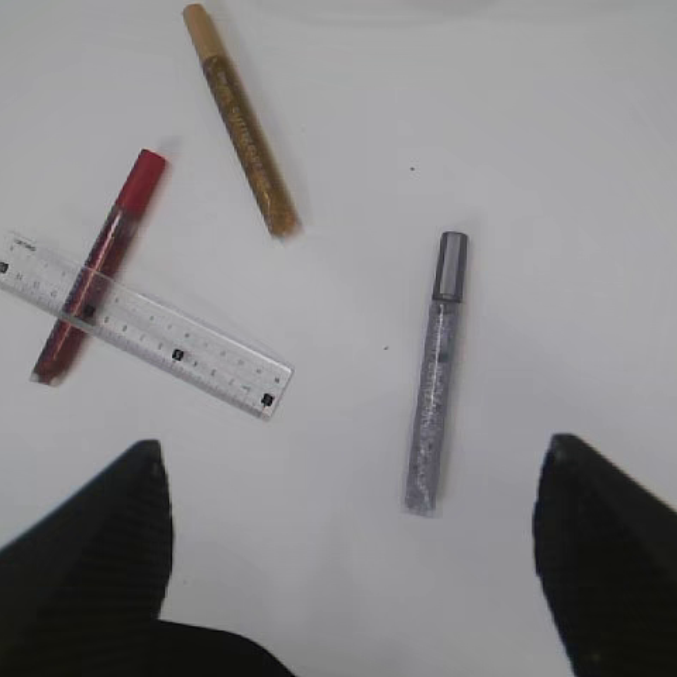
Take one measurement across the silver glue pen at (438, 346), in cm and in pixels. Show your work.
Actual size ≈ 12.9 cm
Edge pixels: (419, 515), (452, 232)
Size in the image = √((452 - 419)² + (515 - 232)²) = 285 px
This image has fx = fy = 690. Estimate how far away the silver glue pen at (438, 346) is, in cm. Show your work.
Distance = focal length × actual size / size in the image = 690 × 12.9 / 285 = 31.2 cm
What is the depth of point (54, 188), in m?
0.370
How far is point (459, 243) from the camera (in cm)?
31.7
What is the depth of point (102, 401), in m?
0.353
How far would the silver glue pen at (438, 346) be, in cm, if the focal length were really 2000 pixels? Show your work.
Distance = focal length × actual size / size in the image = 2000 × 12.9 / 285 = 90.5 cm
